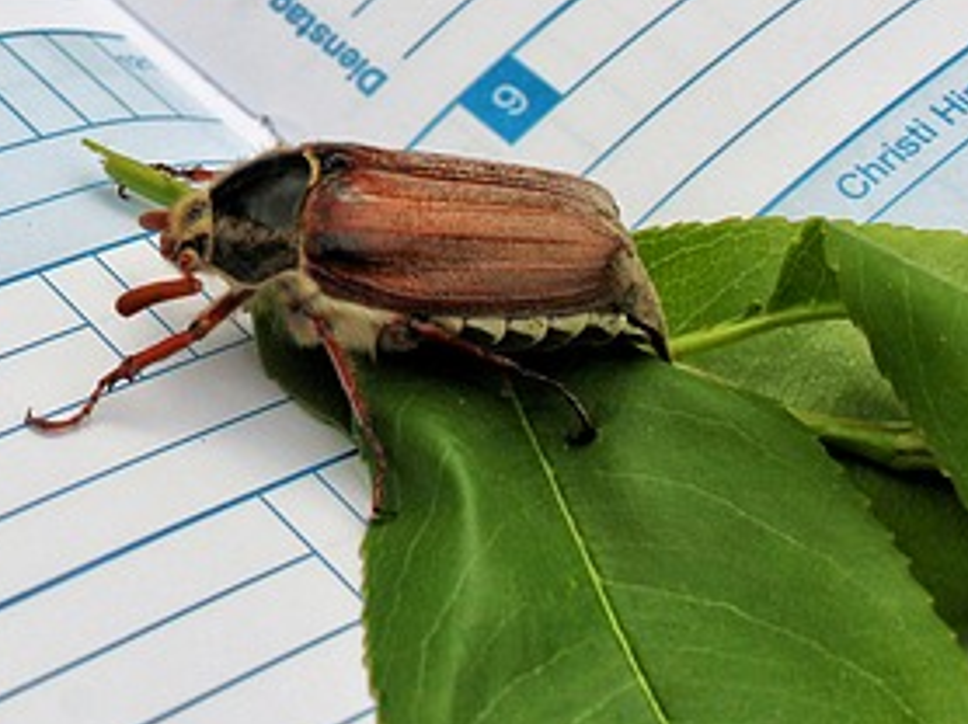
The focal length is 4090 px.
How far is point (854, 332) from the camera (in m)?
0.213
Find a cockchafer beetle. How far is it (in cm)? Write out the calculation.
Position in the image: (398, 262)
Endpoints: (120, 297), (642, 269)
Apparent span = √((642 − 120)² + (297 − 269)²) = 523 px
True span ≈ 2.7 cm
Distance = focal length × true span / apparent span = 4090 × 2.7 / 523 = 21.1 cm
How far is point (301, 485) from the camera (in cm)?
21.1
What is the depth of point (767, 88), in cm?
23.1
